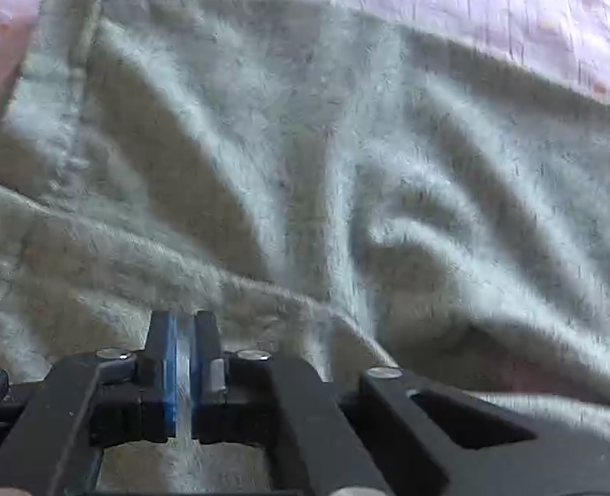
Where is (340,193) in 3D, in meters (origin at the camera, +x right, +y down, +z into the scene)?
(0.019, -0.028, 0.316)

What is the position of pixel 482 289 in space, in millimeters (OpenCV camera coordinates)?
(91, 22, 299)

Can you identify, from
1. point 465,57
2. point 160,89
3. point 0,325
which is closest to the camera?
point 0,325

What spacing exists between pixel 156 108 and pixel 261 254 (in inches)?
3.97

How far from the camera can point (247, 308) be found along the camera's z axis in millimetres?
283

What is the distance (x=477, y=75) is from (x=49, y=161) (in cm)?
26.6

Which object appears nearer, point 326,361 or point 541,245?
point 326,361

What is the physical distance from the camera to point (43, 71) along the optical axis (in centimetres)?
30.9

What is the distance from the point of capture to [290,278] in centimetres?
29.0

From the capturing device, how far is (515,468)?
0.07 m

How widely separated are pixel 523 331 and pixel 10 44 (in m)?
0.35

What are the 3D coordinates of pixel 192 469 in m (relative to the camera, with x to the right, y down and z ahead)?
(-0.048, 0.103, 0.261)

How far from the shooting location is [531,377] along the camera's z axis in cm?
29.2

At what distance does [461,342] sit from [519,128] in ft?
0.50

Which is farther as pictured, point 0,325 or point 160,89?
point 160,89

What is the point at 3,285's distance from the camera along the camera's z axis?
10.83 inches

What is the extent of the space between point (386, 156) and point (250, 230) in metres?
0.09

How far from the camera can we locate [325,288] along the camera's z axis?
0.29 m

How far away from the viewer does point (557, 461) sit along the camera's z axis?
7.3 cm

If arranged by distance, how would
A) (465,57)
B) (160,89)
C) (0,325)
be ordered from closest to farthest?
1. (0,325)
2. (160,89)
3. (465,57)

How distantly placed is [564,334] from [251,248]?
6.97 inches

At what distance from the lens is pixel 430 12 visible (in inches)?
15.52
